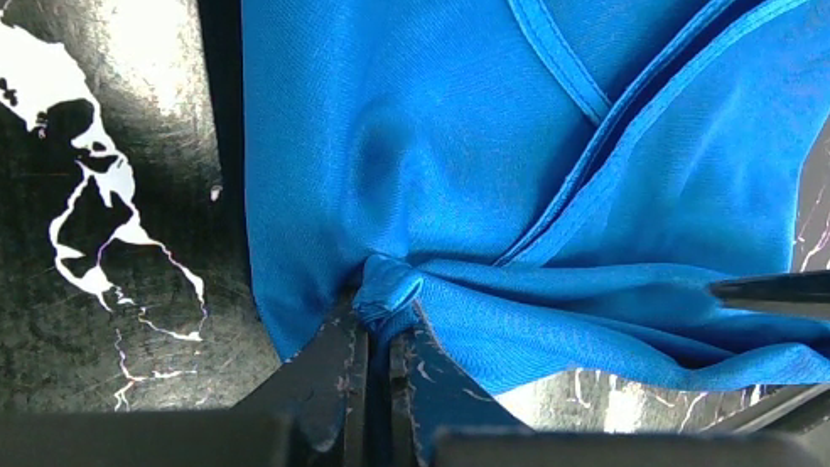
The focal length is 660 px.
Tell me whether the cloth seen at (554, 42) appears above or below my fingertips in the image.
In the image, the cloth seen at (554, 42) is above the fingertips.
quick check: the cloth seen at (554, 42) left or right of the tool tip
right
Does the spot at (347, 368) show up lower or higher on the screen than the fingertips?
The spot at (347, 368) is lower in the 2D image.
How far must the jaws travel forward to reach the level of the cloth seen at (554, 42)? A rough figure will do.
Estimated 0.06 meters.
